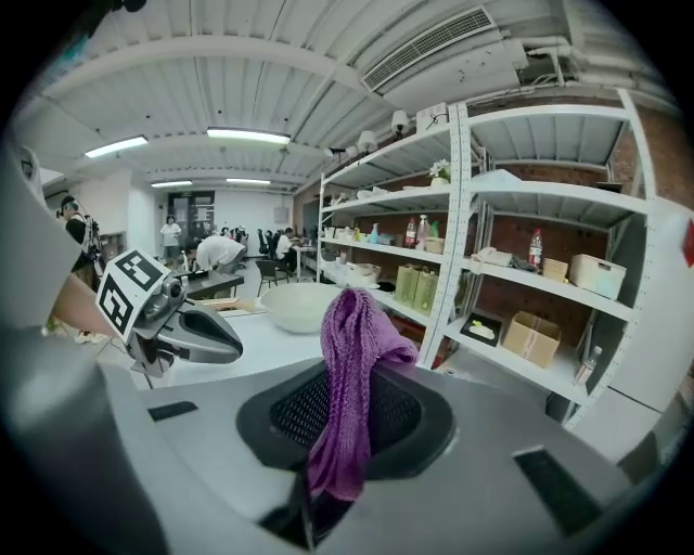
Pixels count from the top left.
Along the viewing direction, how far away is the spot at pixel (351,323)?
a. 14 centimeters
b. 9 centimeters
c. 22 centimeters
b.
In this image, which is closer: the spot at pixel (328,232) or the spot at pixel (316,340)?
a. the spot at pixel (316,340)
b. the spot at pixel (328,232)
a.
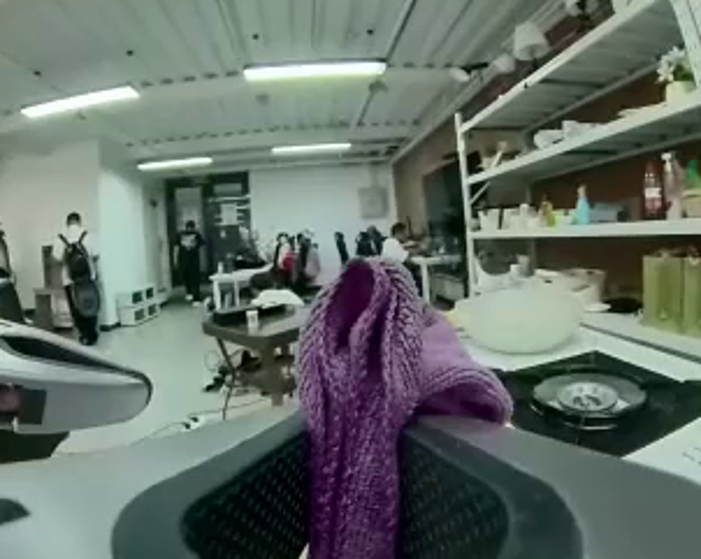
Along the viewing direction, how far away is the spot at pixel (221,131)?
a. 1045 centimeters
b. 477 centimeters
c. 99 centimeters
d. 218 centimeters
b.
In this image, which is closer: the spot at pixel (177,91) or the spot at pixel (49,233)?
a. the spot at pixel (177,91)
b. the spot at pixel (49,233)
a.
